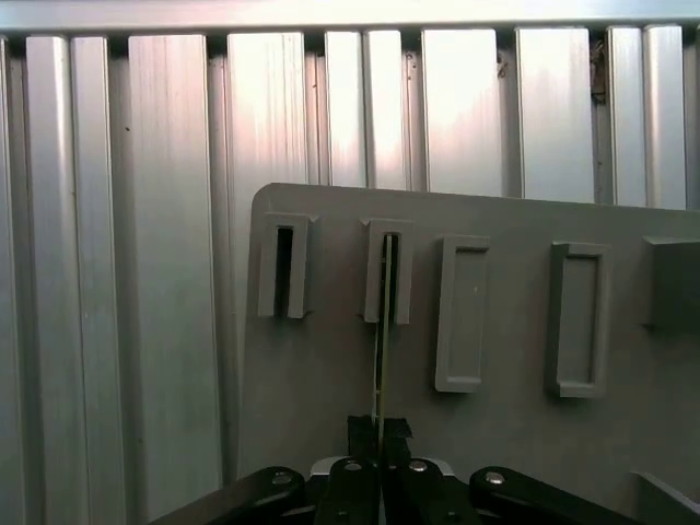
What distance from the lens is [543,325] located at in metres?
0.170

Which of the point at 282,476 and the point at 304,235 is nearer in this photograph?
the point at 282,476

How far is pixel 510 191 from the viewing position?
18.0cm

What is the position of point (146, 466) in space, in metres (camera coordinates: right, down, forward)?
(-0.082, 0.080, 0.175)

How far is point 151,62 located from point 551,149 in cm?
16.8

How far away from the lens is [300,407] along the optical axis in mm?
166

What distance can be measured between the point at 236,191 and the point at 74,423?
0.115 metres

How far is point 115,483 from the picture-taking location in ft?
0.571

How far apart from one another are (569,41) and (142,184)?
0.186 meters

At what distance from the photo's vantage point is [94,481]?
0.174 meters

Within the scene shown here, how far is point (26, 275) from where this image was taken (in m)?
0.173

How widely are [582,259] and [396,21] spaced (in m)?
0.121

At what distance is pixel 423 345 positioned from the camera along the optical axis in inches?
6.57

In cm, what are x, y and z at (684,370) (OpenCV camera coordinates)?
(13.6, 4.1, 17.3)

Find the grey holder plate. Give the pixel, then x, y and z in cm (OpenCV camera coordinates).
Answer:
(318, 362), at (-1.1, 3.6, 16.6)

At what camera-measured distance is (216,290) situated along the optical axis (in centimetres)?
17.6

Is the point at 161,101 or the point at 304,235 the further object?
the point at 161,101

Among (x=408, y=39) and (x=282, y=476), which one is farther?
(x=408, y=39)
